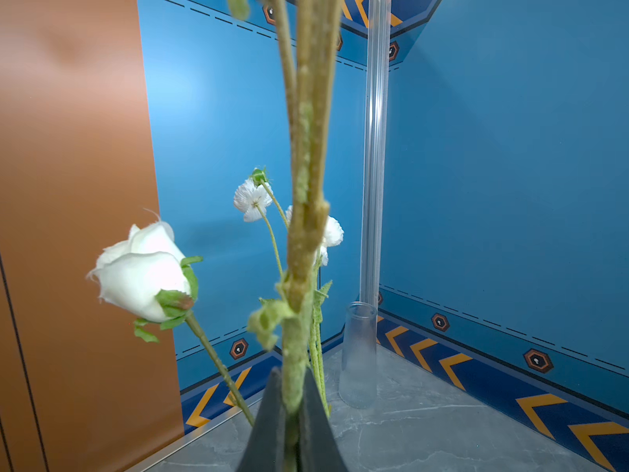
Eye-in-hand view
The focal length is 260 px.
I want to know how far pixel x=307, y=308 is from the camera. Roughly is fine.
~71mm
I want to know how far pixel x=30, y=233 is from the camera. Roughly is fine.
~332mm
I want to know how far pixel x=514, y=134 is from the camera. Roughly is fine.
~579mm
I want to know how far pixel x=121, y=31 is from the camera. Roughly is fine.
~369mm
